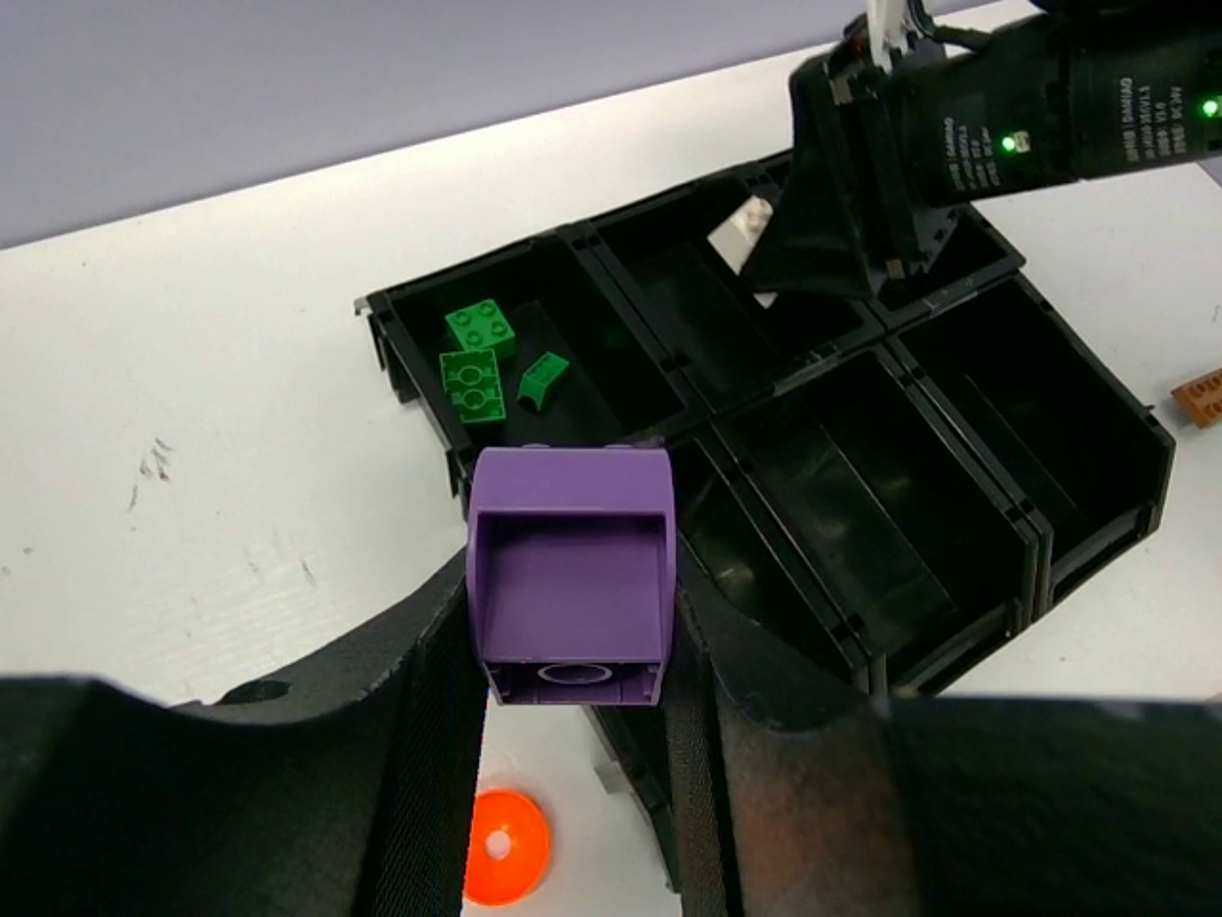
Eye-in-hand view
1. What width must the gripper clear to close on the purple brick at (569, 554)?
Just about 3.2 cm.
